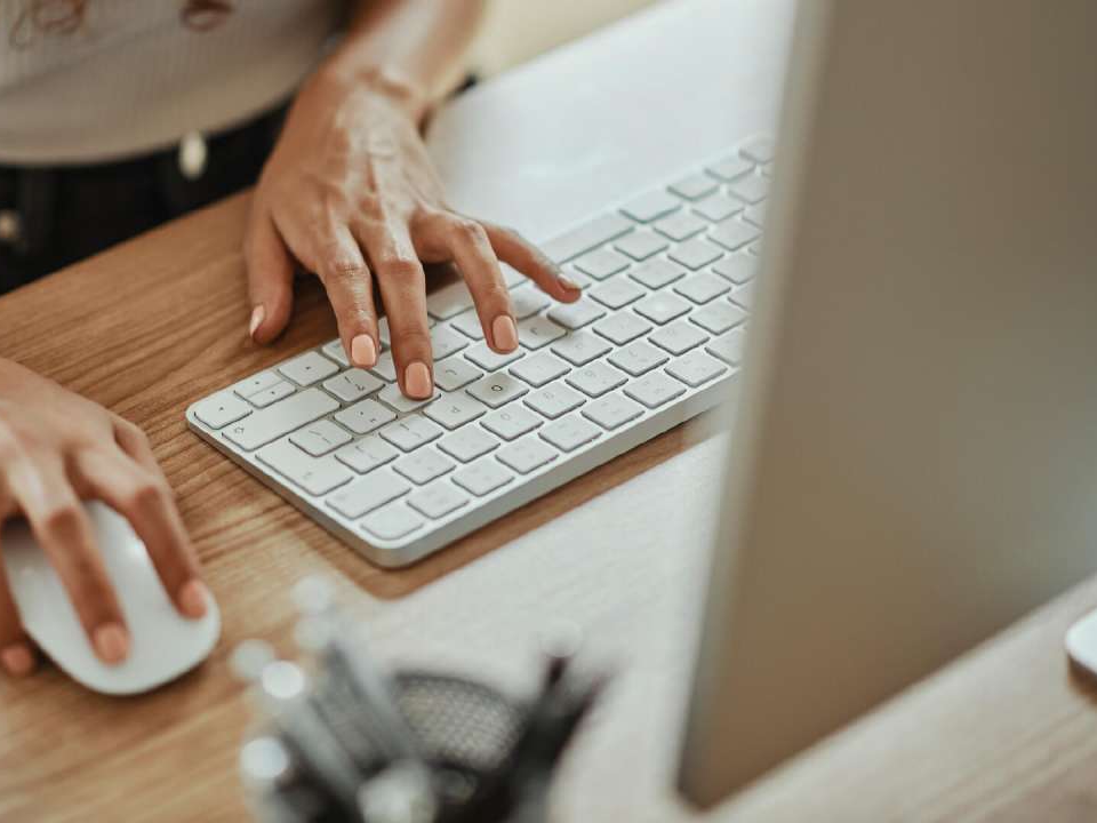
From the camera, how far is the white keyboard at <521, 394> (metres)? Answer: 0.678 m.
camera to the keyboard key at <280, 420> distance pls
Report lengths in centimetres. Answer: 68.1 cm.
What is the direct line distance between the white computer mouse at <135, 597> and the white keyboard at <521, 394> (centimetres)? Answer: 15.3 cm.
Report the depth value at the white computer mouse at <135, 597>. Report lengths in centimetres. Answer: 60.5 cm.
